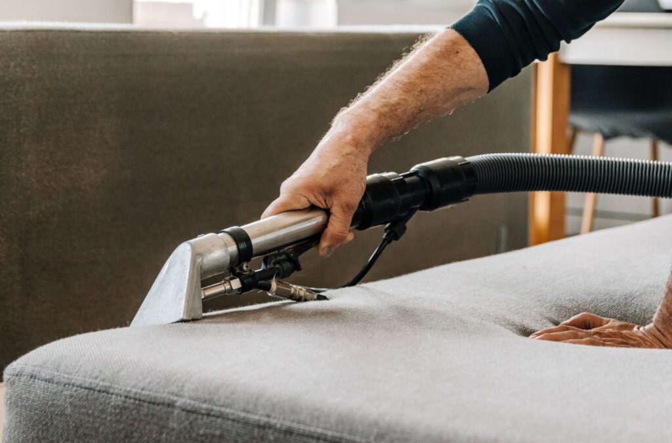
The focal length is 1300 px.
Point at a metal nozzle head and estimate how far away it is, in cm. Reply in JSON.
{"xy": [184, 281], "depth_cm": 146.2}
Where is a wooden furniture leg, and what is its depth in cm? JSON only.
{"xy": [548, 144], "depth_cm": 282.5}
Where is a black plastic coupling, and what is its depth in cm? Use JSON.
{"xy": [446, 182], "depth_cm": 171.6}
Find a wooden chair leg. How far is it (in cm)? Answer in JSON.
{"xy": [592, 197], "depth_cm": 411.8}
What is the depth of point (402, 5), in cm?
382.3
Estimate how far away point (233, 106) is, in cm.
195.4
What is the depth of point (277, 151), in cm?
201.9
